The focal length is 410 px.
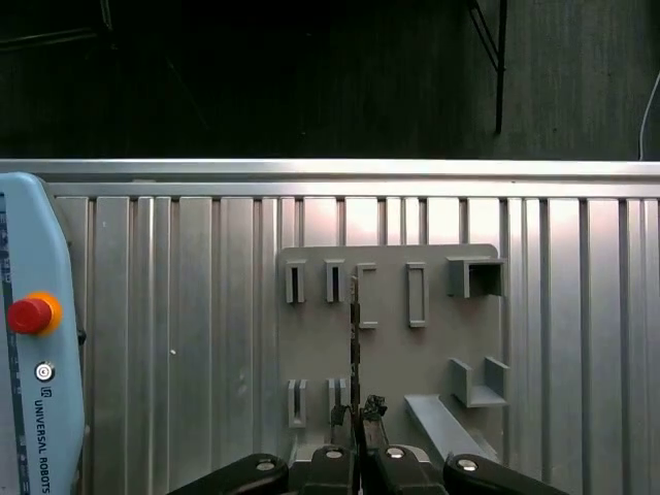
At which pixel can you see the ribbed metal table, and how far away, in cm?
(187, 341), 38.6 cm

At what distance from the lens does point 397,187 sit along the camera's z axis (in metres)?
0.394

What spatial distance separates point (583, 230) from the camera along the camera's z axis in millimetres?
399

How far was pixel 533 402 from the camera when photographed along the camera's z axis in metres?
0.389

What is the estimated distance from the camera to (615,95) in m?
1.244

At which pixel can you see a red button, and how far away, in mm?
(31, 312), 326 mm

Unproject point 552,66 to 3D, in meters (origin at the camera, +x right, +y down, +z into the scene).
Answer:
(0.687, -0.572, 1.242)

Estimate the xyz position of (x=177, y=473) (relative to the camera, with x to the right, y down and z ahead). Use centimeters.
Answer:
(-14.2, 20.9, 38.3)

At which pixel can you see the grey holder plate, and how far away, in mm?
(387, 356), 383 mm

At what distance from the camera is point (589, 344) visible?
393mm

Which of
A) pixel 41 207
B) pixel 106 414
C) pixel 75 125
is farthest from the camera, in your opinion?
pixel 75 125

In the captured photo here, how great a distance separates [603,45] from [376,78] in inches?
28.28

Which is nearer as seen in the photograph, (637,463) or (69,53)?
(637,463)

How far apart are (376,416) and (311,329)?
230 mm

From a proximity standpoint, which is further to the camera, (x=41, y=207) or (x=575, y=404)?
(x=575, y=404)

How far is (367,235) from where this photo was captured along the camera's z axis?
39.1cm

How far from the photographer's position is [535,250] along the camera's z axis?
15.53 inches

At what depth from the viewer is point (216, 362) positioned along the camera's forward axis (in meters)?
0.386

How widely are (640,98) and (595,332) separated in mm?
1236

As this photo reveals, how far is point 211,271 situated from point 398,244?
0.588 feet
